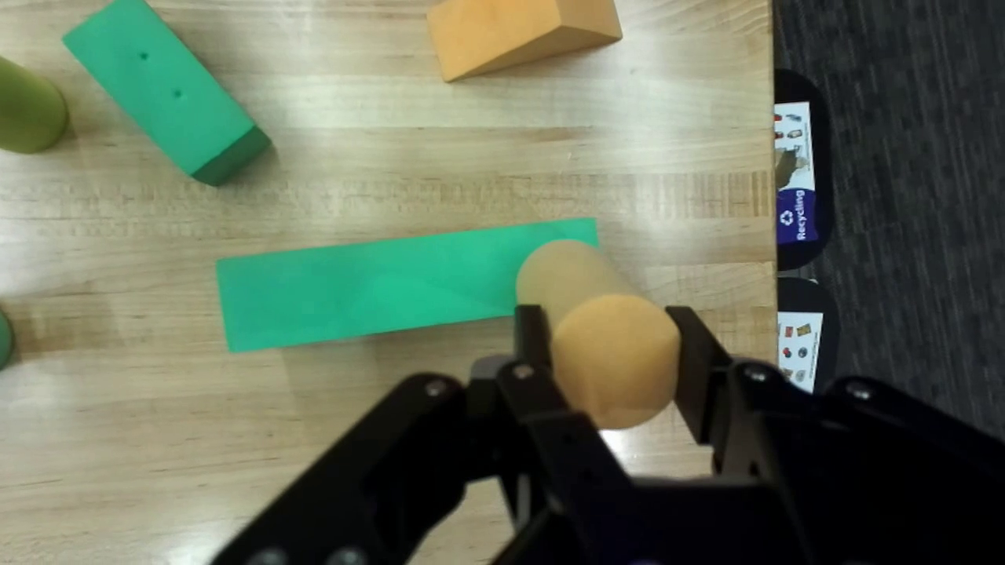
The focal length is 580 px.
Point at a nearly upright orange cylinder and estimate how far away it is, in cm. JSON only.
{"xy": [615, 365], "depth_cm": 14.9}
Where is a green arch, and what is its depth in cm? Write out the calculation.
Location: (377, 286)
Edge pixels: (405, 238), (416, 328)
Span in the image = √((416 − 405)² + (328 − 238)²) = 91 px
Actual span ≈ 3.6 cm
Depth = focal length × actual span / span in the image = 580 × 3.6 / 91 = 22.9 cm
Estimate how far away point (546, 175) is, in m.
0.315
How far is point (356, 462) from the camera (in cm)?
9.4
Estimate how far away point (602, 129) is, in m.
0.319
